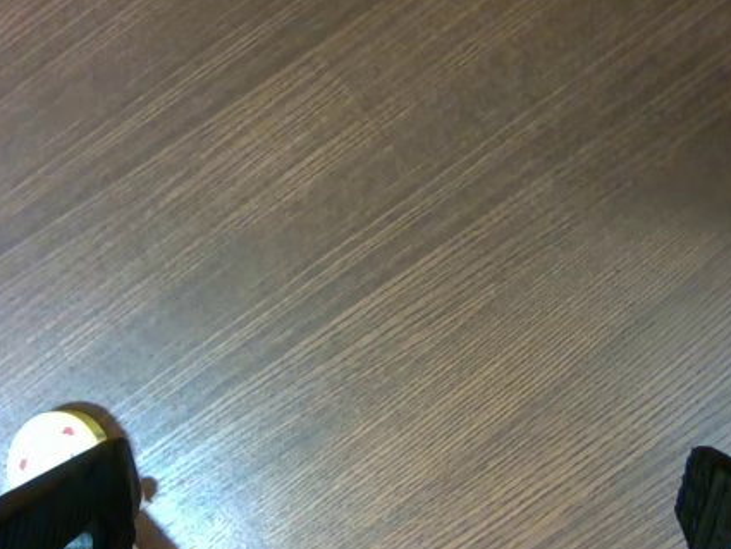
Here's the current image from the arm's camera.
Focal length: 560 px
Guess how far the spot at pixel (179, 95) is from the lens.
Looks like 29.4 centimeters.
Could you estimate how far the spot at pixel (11, 351) is from the camera?
I'd estimate 30.4 centimeters.
The spot at pixel (594, 4) is how far from the camera?
It's roughly 26.1 centimeters from the lens.
In this picture, how far from the camera is the spot at pixel (253, 210)?
That's 28.5 centimeters.
Tell me if the spot at pixel (451, 322) is beyond 55 centimeters from the camera.
no
Less than 58 centimeters from the camera: is that where the spot at pixel (293, 104) is?
yes
Tell me the distance from the viewpoint to the spot at pixel (652, 234).
It's about 25.2 centimeters away.
how far is the spot at pixel (179, 95) from the spot at pixel (652, 234) in real life
Best guess: 24.6 centimeters.
